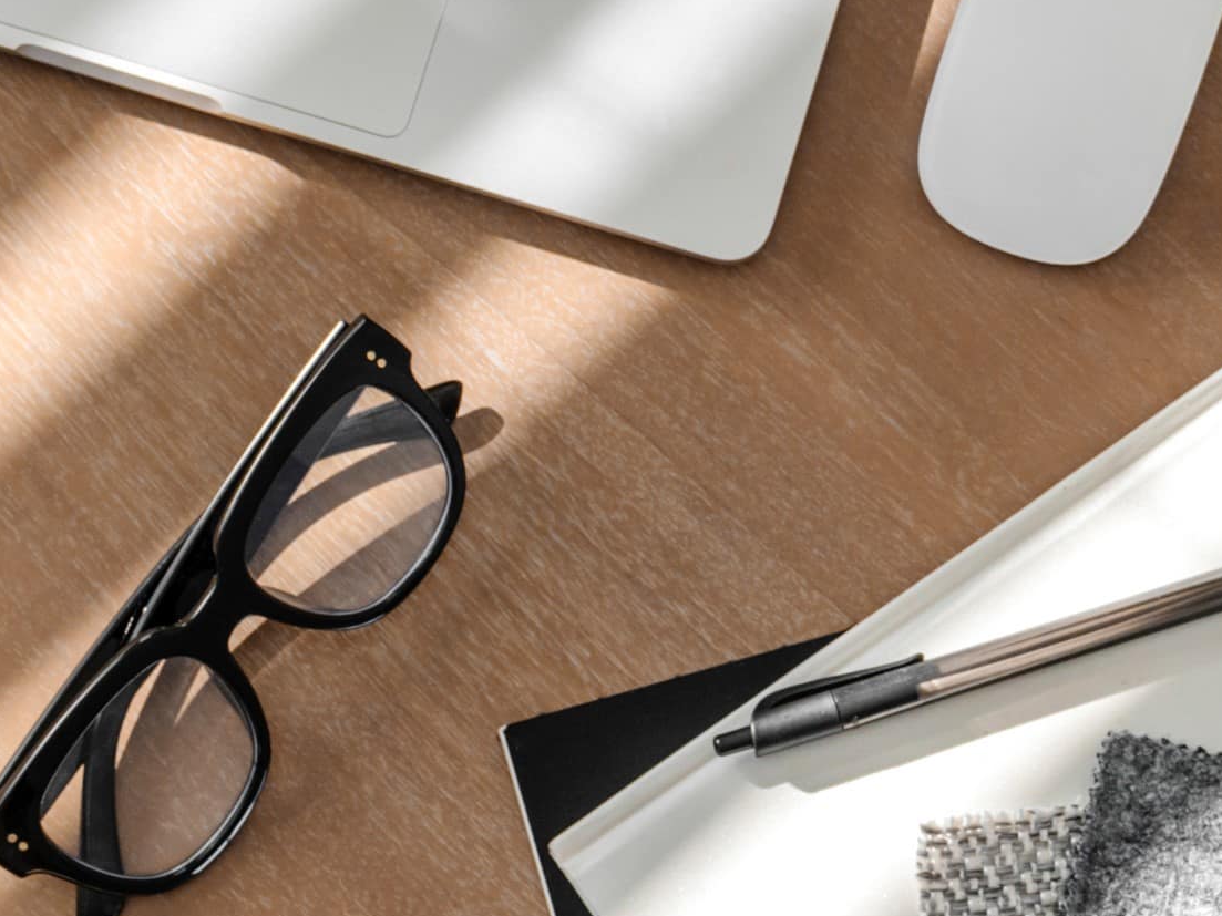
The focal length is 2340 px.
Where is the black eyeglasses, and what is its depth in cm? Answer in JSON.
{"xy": [172, 635], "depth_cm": 53.2}
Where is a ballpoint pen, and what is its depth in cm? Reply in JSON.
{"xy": [1007, 657], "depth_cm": 52.8}
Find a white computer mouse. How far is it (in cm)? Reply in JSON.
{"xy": [1087, 21], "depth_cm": 53.9}
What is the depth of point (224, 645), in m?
0.537
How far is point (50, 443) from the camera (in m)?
0.553
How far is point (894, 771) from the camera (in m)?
0.534
